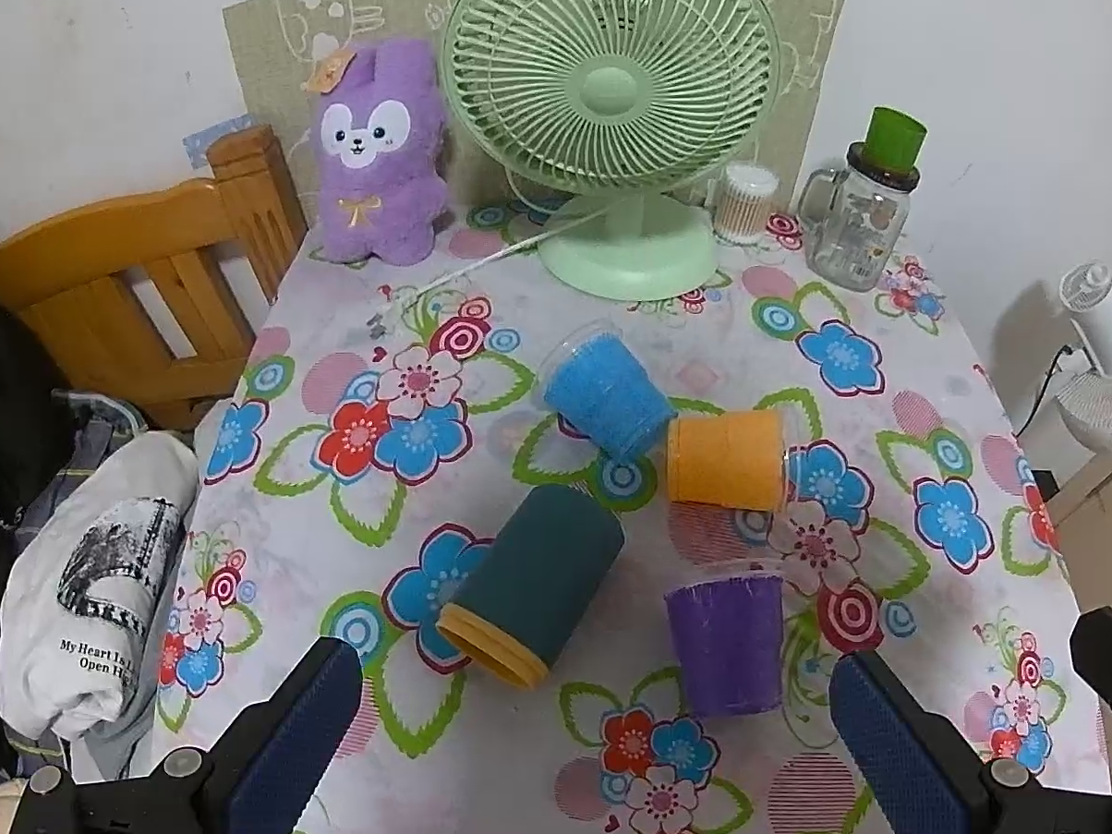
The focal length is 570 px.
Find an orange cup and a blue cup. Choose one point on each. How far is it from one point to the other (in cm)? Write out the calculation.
Orange cup: at (726, 457), depth: about 34.5 cm
Blue cup: at (607, 392), depth: about 36.8 cm
Offset across the image: about 8.5 cm
Depth offset = 36.8 - 34.5 = 2.3 cm
Distance = sqrt(offset across the image^2 + depth offset^2) = sqrt(8.5^2 + 2.3^2) = 8.8 cm
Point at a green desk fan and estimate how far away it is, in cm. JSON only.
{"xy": [613, 114], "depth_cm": 30.5}
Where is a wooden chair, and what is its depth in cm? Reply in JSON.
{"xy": [126, 298], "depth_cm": 57.2}
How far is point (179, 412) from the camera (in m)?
0.75
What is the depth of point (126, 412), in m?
0.70
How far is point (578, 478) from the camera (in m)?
0.40
